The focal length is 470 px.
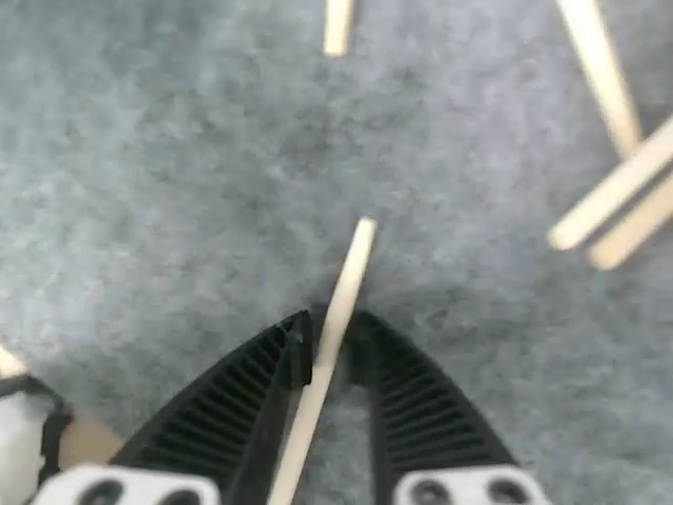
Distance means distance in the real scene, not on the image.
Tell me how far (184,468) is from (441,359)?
0.217 ft

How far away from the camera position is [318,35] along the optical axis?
0.350 ft

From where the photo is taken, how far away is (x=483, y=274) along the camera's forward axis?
0.12 meters

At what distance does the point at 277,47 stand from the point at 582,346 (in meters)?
0.10

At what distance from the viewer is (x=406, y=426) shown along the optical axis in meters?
0.09

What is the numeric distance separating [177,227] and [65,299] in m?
0.04

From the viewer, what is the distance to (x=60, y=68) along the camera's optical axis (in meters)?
0.11

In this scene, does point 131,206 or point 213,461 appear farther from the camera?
point 131,206

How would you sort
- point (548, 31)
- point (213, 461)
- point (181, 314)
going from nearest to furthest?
point (213, 461) < point (548, 31) < point (181, 314)

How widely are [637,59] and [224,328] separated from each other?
0.377ft

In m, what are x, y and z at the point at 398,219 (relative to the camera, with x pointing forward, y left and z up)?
(0.114, -0.012, 0.008)

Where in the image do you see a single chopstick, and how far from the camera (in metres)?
[347,279], 0.117 metres

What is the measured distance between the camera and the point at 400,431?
0.289ft

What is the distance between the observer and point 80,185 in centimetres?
11.9

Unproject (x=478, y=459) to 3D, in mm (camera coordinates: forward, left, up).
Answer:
(82, -23, -36)

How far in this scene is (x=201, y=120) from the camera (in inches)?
4.45

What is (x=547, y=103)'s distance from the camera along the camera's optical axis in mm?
106

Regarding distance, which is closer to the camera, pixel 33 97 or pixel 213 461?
pixel 213 461
